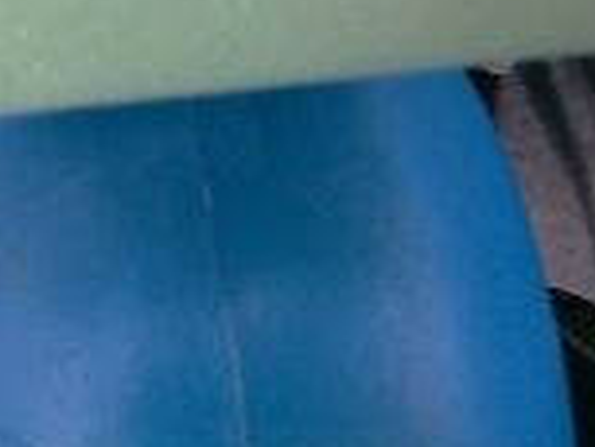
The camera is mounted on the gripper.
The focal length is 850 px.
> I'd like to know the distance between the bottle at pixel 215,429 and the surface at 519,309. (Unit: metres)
It's about 0.027 metres.
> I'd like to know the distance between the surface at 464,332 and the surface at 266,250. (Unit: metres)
It's about 0.017 metres.
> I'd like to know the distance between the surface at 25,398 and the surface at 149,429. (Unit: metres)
It's about 0.010 metres.
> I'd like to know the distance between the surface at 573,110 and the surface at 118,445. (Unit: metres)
It's about 0.380 metres.
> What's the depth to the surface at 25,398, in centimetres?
It's 6.0 centimetres away.
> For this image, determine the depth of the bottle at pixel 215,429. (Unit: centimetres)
That's 6.2 centimetres.
